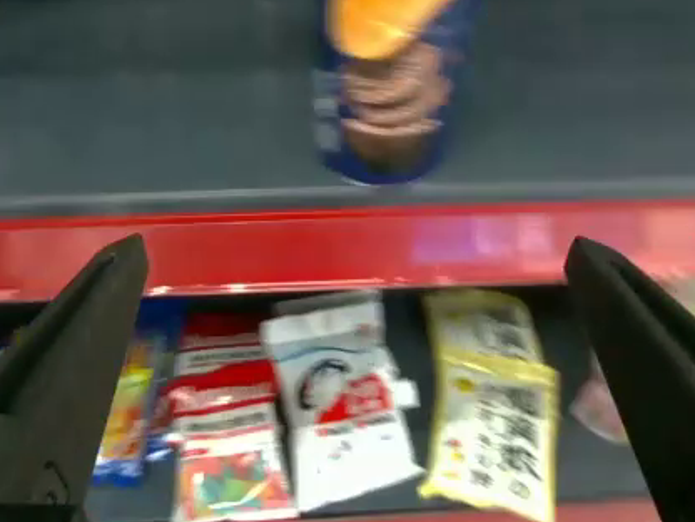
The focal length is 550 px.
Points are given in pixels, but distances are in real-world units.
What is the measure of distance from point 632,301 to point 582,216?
186 millimetres

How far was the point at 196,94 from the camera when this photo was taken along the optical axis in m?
0.34

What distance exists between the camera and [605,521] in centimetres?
59.0

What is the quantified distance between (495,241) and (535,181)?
0.04m

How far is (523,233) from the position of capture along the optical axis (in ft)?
0.91

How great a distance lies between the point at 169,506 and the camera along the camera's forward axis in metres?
0.55

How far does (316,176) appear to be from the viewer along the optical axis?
10.74 inches

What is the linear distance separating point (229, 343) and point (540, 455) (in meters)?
0.37

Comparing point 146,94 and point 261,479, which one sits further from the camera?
point 261,479

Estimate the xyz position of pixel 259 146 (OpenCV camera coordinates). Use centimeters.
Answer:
(-4.7, -6.0, 29.3)

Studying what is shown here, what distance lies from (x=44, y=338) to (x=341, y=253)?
0.19 m

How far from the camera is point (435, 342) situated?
0.70 meters

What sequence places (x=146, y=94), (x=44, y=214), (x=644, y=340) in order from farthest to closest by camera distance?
(x=146, y=94) > (x=44, y=214) > (x=644, y=340)

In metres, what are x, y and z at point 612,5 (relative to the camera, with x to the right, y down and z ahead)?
(0.212, -0.204, 0.462)

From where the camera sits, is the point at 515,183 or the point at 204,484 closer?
the point at 515,183

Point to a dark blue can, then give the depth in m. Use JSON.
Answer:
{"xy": [390, 72], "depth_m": 0.232}

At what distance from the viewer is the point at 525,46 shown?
15.53 inches

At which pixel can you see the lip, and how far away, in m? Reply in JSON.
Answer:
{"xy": [329, 246], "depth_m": 0.267}

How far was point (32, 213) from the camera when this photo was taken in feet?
0.83
